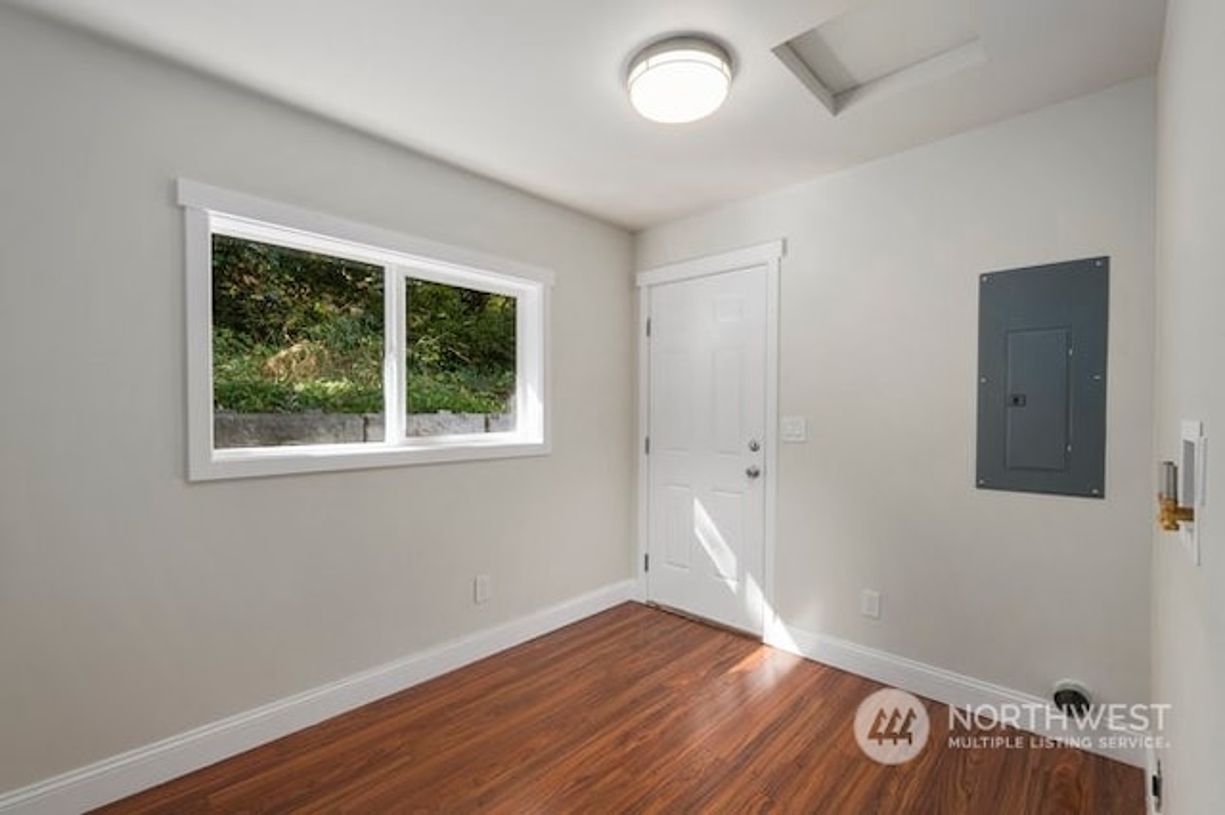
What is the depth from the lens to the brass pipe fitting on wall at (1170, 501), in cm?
87.0
